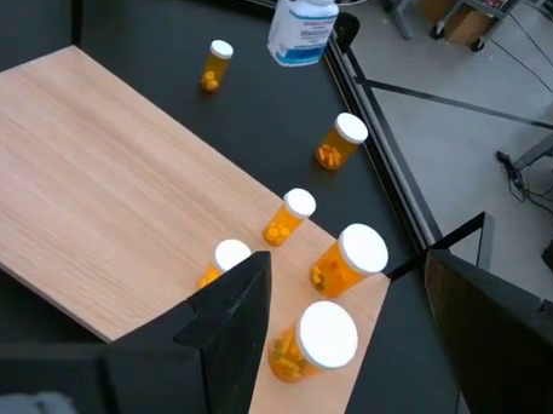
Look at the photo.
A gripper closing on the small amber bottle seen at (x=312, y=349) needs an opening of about 3.9 centimetres.
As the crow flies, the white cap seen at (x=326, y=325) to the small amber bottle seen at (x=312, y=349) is 2.0 centimetres.
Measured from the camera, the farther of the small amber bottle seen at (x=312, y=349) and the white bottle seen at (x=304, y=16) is the white bottle.
